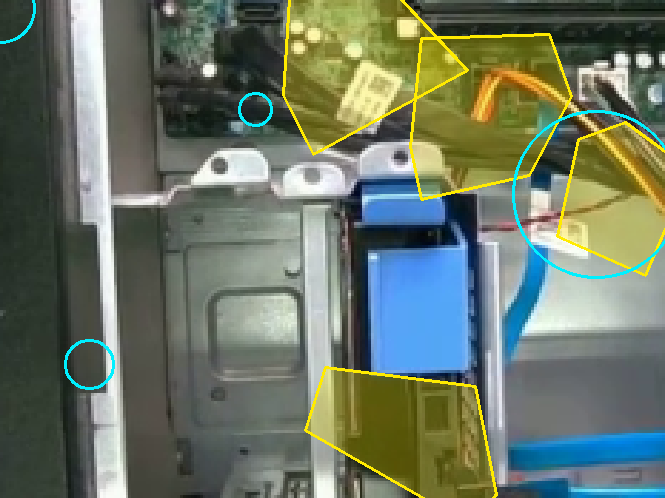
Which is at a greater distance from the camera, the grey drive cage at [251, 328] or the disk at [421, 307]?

The grey drive cage is deeper.

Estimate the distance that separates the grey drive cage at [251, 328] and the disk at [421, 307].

Best guess: 16.4 cm.

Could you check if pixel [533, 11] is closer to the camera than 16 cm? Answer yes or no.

no

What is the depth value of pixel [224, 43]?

26.6 cm, roughly.

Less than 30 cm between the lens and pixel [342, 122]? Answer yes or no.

yes

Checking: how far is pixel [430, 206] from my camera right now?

Depth: 16.1 cm.

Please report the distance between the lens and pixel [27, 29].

Approximately 14.6 cm.

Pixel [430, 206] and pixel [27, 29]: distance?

The distance is about 8.1 cm.

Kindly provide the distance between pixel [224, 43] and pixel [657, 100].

Around 16.2 cm.

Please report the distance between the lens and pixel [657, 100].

I'd estimate 29.5 cm.

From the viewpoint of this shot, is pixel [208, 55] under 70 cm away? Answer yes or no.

yes

